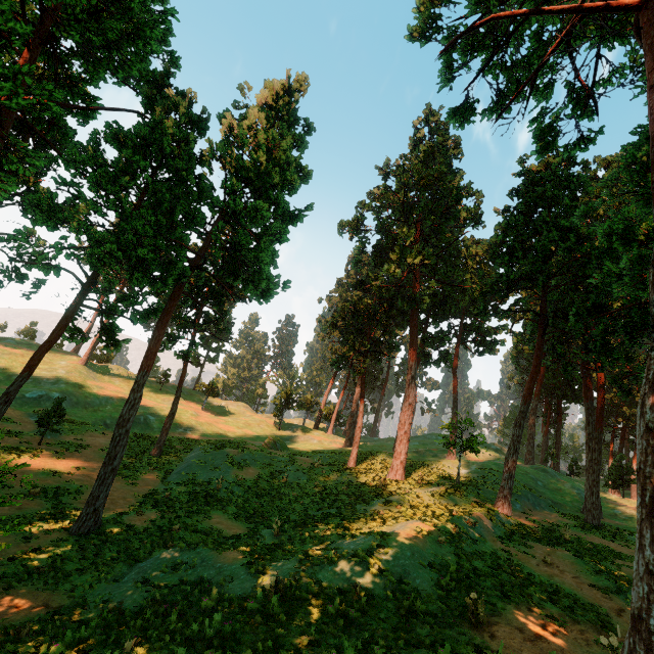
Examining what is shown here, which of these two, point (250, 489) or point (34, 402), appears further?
point (34, 402)

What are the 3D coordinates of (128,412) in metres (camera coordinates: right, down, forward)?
(-10.01, 4.30, 16.47)

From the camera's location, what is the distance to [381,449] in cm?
4569

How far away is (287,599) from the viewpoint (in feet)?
32.5

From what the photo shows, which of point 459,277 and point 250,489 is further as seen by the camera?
point 459,277

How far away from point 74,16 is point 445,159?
111 ft

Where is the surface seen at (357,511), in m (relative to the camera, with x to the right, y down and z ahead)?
(1.80, 11.01, 19.52)

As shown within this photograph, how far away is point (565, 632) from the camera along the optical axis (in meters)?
9.66

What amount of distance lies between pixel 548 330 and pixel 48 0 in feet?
138

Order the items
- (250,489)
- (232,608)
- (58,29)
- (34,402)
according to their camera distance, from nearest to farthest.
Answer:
(232,608)
(58,29)
(250,489)
(34,402)

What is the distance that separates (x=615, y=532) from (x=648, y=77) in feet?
103

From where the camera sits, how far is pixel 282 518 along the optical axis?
19719mm

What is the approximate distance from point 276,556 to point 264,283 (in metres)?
13.4

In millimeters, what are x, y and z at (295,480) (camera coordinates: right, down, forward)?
(-2460, 12140, 25812)

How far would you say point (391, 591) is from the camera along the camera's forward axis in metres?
10.4

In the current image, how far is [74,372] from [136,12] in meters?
40.2

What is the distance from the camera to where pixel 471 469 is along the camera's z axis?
111ft

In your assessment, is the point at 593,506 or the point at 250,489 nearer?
the point at 250,489

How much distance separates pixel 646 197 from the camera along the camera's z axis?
1448 cm

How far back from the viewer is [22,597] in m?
10.8

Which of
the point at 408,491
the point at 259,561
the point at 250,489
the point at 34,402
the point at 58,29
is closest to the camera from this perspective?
the point at 259,561

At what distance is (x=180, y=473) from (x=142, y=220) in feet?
60.0

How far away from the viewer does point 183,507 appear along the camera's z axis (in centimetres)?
1917
